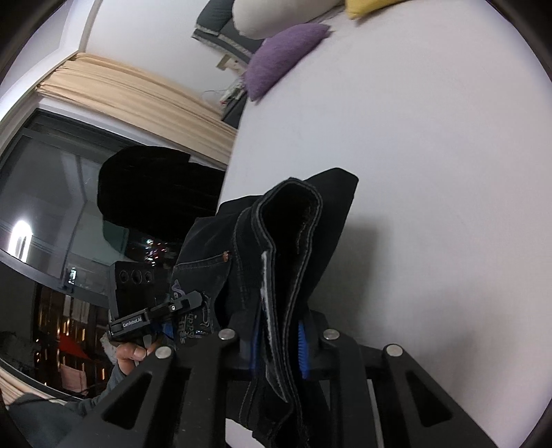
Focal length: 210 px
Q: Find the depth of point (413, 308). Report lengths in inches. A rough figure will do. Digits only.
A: 5
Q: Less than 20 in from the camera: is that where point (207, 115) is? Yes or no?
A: no
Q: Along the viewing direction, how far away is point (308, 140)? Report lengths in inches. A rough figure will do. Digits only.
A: 13
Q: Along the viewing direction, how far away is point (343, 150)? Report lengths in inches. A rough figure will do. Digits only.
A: 10
